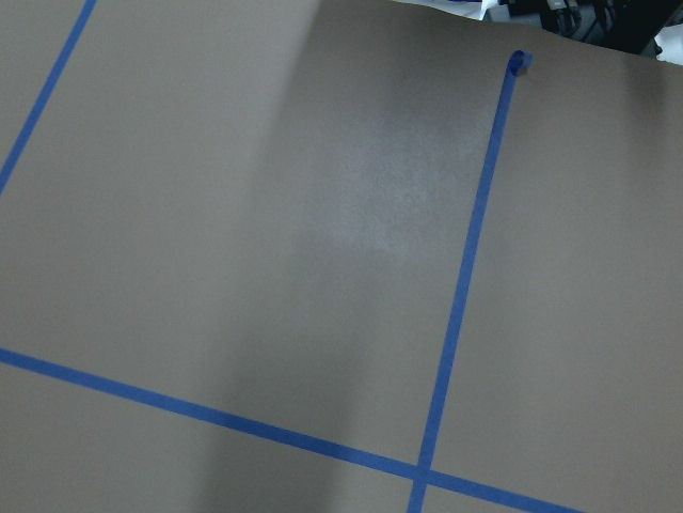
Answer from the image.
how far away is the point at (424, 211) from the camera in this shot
41.2 cm
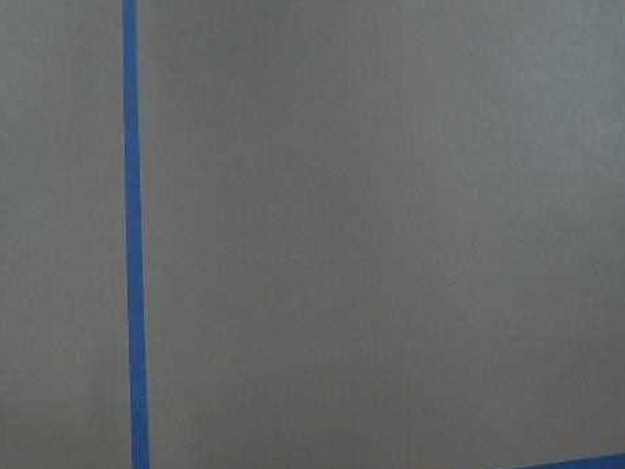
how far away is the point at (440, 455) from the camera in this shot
38.8 cm
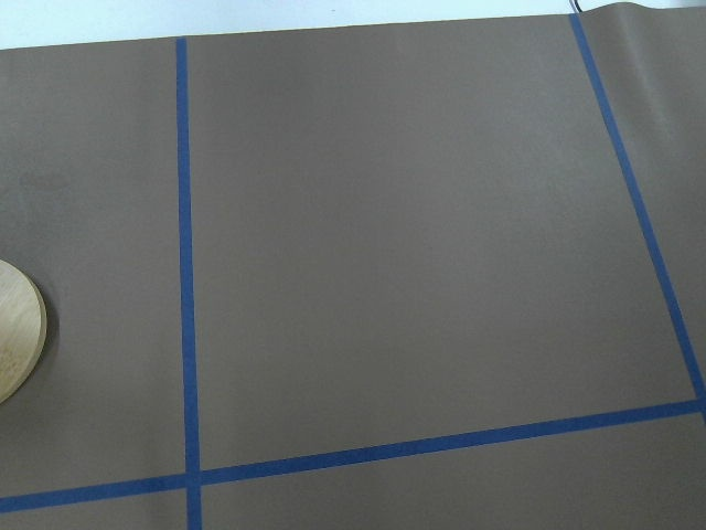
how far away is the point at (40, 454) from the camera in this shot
37.6 cm
